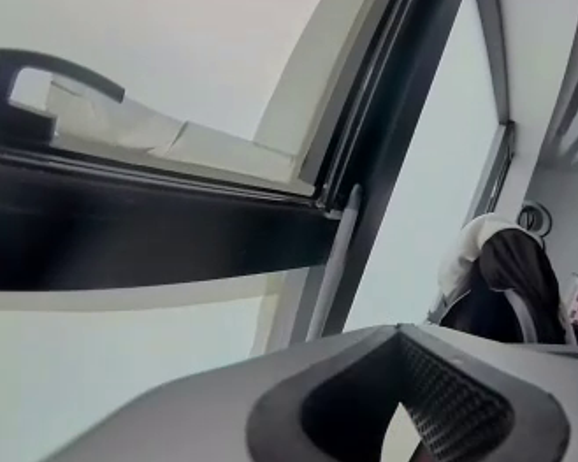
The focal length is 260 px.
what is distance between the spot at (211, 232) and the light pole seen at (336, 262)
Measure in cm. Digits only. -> 18.6
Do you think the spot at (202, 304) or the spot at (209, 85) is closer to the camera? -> spot at (209, 85)
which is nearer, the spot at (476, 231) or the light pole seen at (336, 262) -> light pole seen at (336, 262)
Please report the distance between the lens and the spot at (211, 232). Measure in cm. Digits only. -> 29.9
